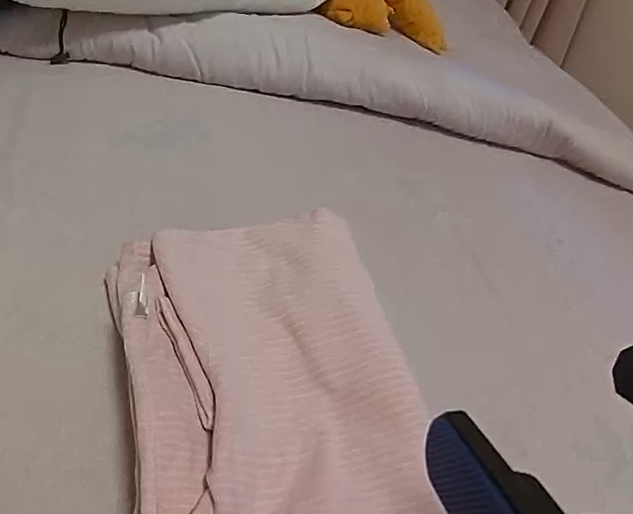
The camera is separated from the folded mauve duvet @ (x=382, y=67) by 68 cm.
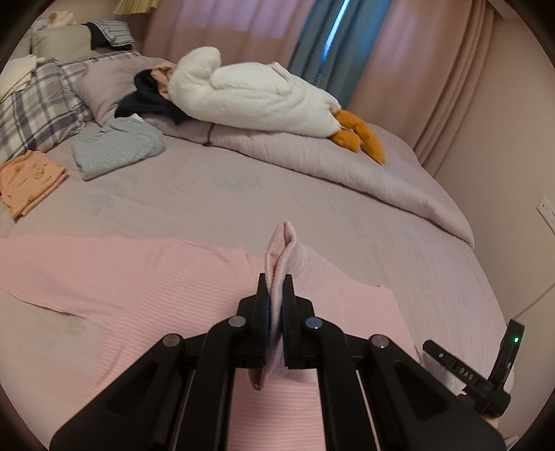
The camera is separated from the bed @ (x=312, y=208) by 46 cm.
